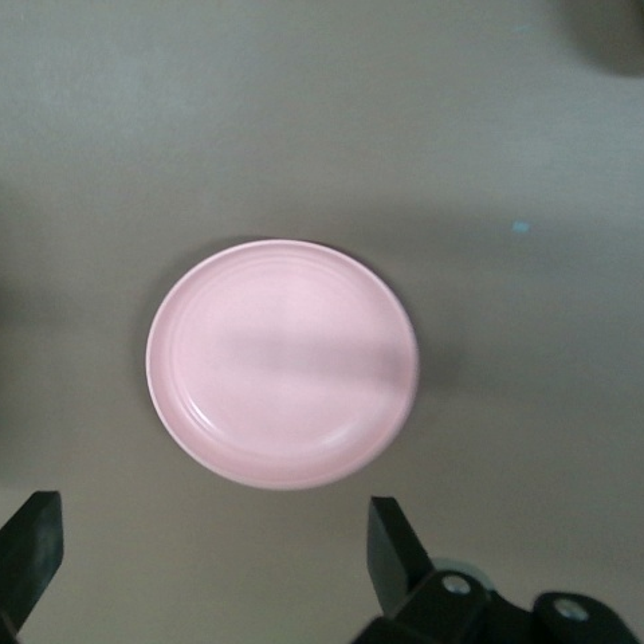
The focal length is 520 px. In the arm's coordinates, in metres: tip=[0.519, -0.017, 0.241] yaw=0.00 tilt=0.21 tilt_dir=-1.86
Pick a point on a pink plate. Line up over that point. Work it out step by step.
Pink plate: at (281, 362)
Going straight down, the gripper lands at: (253, 319)
Error right in the picture ~ 0.021 m
Error up in the picture ~ -0.036 m
Picture right, in the arm's axes = (cos(yaw), sin(yaw)) = (cos(0.00), sin(0.00)) = (1.000, 0.000)
Picture up, in the arm's axes = (-sin(yaw), cos(yaw)) = (0.000, 1.000)
Move = error right * picture right + error up * picture up = 0.021 * (1.000, 0.000) + (-0.036) * (0.000, 1.000) = (0.021, -0.036) m
New position = tip + move = (0.519, -0.017) + (0.021, -0.036) = (0.540, -0.053) m
Length of the move = sqrt(0.021**2 + (-0.036)**2) = 0.042 m
Lined up already (within 0.02 m)? 0.042 >= 0.02, so no
